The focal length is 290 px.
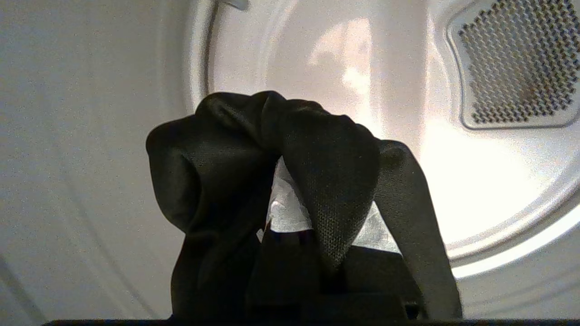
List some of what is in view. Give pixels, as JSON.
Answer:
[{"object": "perforated vent panel", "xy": [516, 63]}, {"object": "dark grey dryer", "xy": [90, 136]}, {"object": "soft black fabric garment", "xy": [335, 180]}]

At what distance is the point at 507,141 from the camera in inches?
15.10
